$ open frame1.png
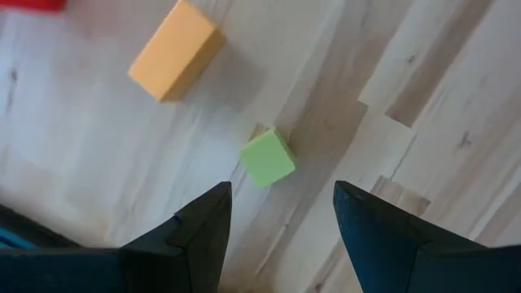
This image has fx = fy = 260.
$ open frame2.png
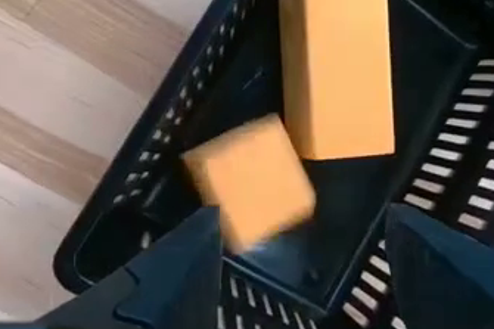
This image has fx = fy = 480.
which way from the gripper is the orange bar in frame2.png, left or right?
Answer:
right
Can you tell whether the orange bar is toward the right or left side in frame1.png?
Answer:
left
